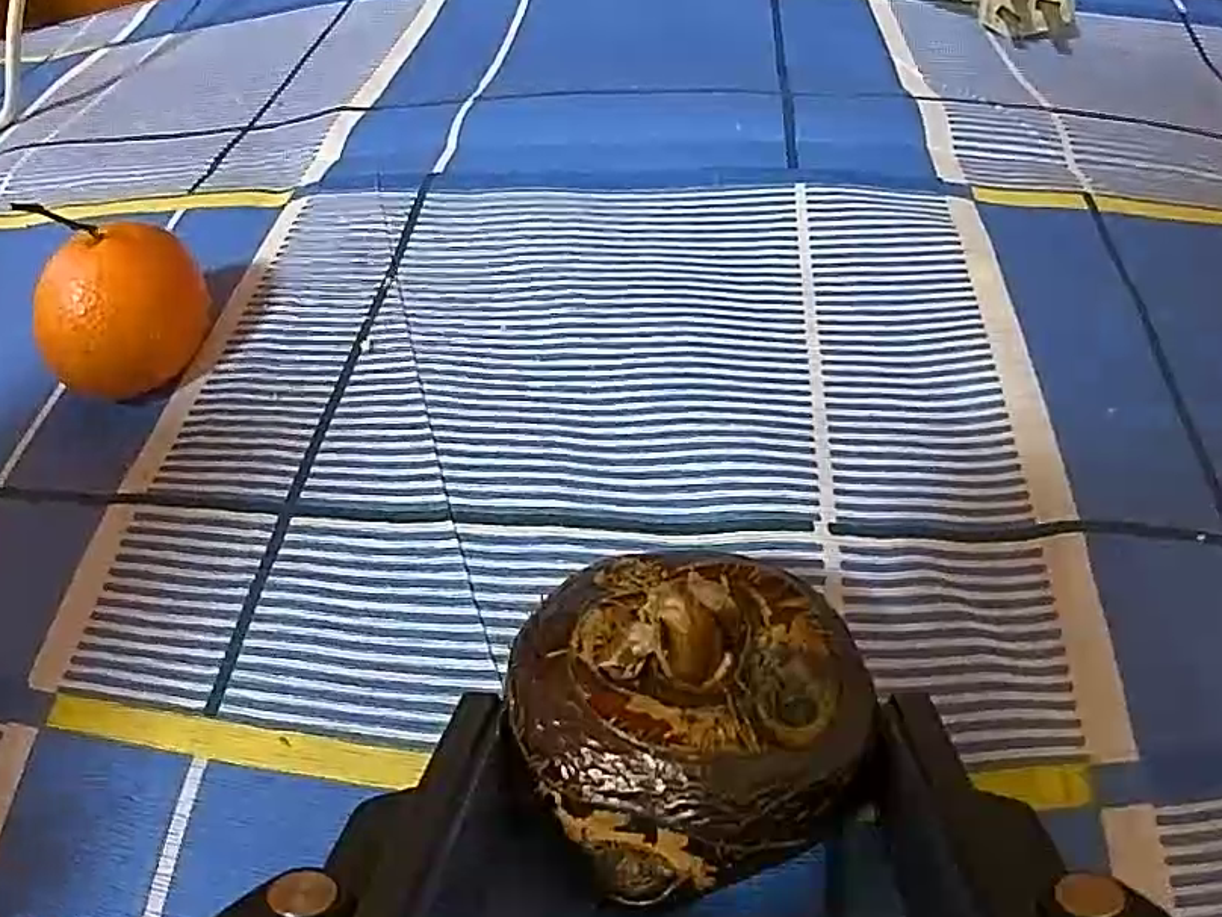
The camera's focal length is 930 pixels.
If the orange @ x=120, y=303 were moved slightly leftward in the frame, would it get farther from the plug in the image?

Yes

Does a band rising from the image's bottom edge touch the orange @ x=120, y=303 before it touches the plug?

Yes

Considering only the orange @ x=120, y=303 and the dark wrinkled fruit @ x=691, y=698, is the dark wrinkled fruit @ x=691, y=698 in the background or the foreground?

The foreground

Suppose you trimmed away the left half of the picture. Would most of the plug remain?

Yes

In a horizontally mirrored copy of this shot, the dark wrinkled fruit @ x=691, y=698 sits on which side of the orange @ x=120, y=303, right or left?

Left

